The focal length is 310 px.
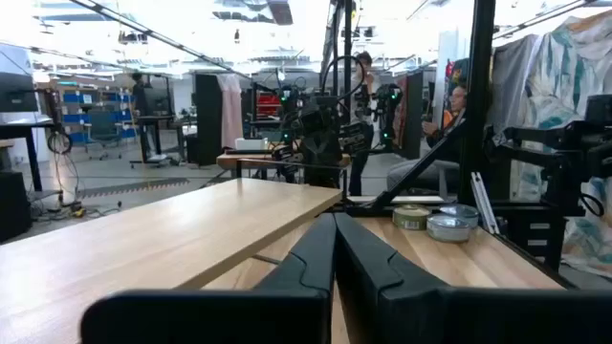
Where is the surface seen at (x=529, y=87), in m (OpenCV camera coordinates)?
(2.154, -0.851, 2.988)

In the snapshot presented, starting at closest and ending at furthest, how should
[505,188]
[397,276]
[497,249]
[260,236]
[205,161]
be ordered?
[397,276], [260,236], [497,249], [505,188], [205,161]

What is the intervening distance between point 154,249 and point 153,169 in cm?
598.8

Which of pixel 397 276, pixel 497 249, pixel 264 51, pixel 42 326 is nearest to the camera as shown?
pixel 397 276

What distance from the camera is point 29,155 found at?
359.5cm

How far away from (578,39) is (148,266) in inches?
132.39

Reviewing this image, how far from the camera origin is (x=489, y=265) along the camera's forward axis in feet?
1.721

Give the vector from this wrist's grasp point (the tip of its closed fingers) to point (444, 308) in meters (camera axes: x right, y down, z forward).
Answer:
(0.006, -0.003, -0.072)

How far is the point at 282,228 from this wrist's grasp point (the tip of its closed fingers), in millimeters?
210

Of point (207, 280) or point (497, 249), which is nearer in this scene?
point (207, 280)

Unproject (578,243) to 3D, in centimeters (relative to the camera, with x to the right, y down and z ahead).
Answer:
(207.0, 52.6, 235.1)

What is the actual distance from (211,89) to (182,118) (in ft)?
2.927

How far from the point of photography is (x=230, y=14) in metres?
4.518

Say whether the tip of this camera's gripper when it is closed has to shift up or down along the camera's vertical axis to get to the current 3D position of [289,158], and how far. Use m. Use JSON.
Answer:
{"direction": "up", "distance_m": 0.052}

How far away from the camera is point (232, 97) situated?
516.2cm

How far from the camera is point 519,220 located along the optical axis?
2.477ft

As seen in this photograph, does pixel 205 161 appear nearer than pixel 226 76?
No

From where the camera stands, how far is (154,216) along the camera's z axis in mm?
345

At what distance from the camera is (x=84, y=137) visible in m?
5.119

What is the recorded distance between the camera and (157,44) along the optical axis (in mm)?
4724

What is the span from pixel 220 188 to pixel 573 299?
1.498 ft

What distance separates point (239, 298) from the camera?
0.114 ft

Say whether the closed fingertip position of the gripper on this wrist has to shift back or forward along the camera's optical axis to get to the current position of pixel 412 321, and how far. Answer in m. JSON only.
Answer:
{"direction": "back", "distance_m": 0.064}

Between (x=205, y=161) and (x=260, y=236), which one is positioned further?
(x=205, y=161)

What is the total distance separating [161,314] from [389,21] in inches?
210.71

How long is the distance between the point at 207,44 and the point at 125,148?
2.712 metres

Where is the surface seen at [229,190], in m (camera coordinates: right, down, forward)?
(-0.114, 0.023, 0.450)
